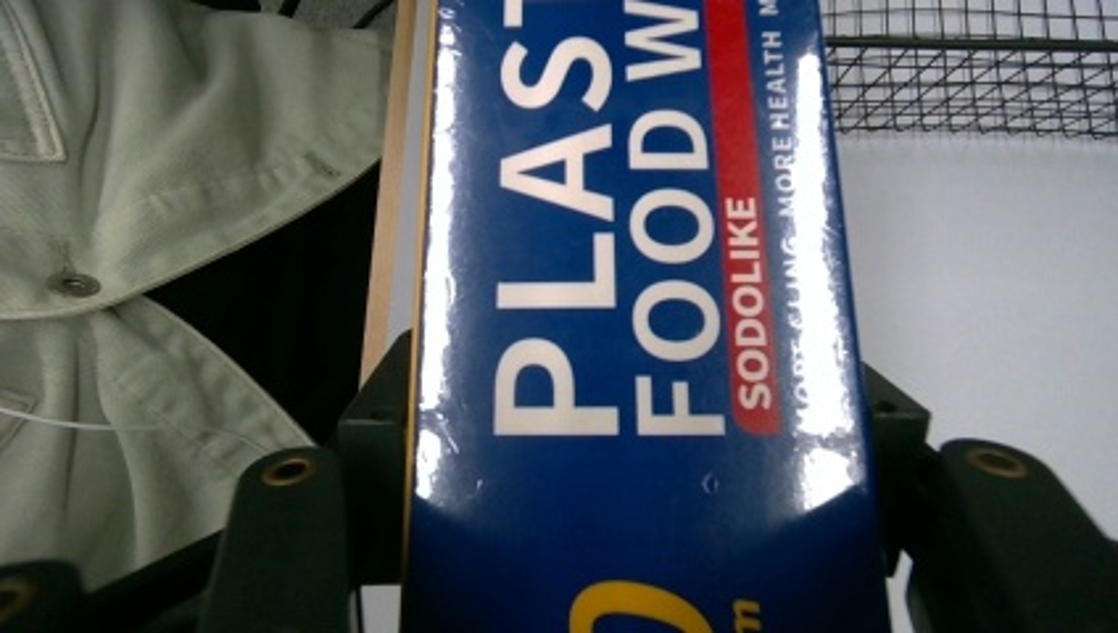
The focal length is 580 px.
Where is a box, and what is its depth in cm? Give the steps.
Location: (642, 489)
Edges: (417, 316), (853, 316)
Apparent size = 853 - 417 = 436 px
Real size: about 5.5 cm
Depth = focal length * real size / apparent size = 580 * 5.5 / 436 = 7.3 cm
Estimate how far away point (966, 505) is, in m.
0.060
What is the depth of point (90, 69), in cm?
28.8
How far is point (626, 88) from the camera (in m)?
0.080
